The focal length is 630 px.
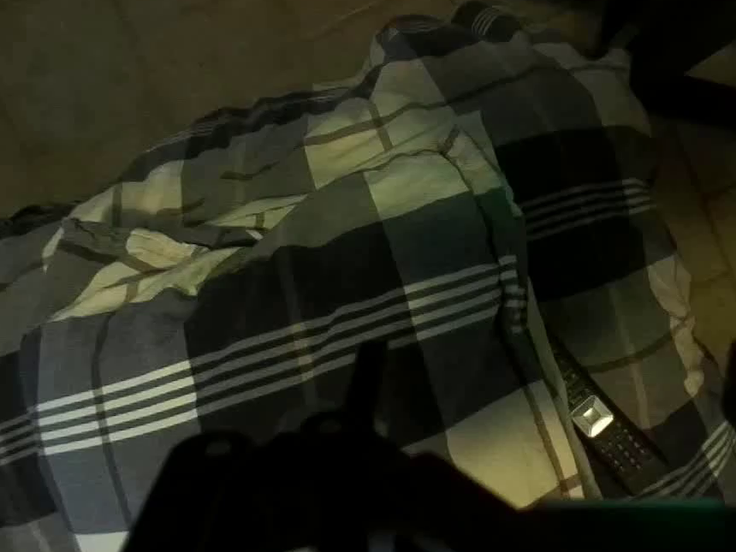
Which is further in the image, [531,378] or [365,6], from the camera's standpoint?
[365,6]

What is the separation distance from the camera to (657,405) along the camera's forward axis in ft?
1.937

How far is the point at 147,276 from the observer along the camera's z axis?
50.3cm

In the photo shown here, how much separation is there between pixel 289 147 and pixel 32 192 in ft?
3.306

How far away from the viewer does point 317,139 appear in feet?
2.122

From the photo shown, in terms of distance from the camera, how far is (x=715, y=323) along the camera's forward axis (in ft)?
4.070

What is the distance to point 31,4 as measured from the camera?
55.41 inches

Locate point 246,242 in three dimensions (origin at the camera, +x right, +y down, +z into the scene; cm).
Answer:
(-8.9, -2.5, 48.1)

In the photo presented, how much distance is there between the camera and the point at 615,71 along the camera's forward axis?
72.0 centimetres

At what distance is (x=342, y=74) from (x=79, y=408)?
3.358 ft

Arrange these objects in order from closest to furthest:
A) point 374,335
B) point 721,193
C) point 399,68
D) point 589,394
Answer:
point 374,335 < point 589,394 < point 399,68 < point 721,193

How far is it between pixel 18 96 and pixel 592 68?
1.238 meters

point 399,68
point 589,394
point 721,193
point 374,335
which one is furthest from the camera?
point 721,193

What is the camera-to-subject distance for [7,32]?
1420mm

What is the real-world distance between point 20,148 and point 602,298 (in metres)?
1.320

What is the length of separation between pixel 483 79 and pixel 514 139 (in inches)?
3.77

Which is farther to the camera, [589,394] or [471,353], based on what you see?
[589,394]

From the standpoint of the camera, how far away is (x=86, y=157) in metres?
1.420

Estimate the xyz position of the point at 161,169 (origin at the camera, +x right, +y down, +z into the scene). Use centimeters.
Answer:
(-22.5, -11.7, 72.4)

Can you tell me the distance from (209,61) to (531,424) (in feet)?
3.854

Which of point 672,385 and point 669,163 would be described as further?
point 669,163

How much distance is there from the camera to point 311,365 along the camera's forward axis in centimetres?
41.0

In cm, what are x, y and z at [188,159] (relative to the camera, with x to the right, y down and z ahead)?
(-19.4, -12.8, 71.9)
